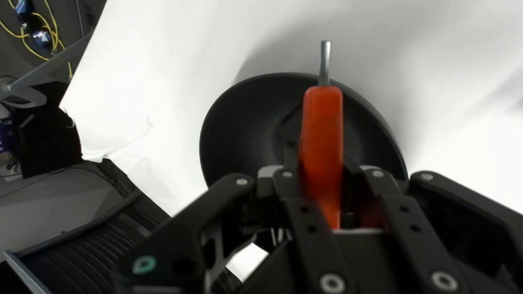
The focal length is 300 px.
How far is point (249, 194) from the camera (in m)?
0.121
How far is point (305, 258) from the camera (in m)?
0.078
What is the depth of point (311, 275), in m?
0.073
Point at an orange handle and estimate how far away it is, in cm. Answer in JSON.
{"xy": [320, 151], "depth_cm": 14.5}
